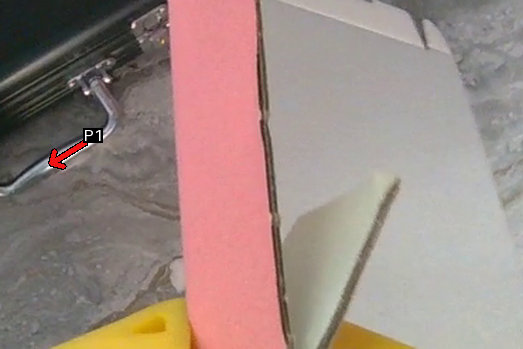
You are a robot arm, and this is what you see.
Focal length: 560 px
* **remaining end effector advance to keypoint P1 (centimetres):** 24.7
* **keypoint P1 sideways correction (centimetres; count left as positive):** +11.2
